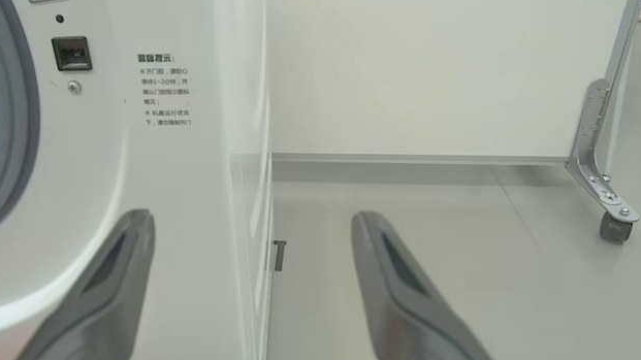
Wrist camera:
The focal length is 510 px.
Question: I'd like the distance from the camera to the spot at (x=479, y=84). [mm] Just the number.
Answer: 875

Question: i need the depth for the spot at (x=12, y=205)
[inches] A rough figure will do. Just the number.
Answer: 12

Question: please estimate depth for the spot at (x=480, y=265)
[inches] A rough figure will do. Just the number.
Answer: 31

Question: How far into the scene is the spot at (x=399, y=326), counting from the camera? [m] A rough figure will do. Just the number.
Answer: 0.09

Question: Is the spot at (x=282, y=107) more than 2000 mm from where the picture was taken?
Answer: Nope.

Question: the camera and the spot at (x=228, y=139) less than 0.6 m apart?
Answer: Yep.

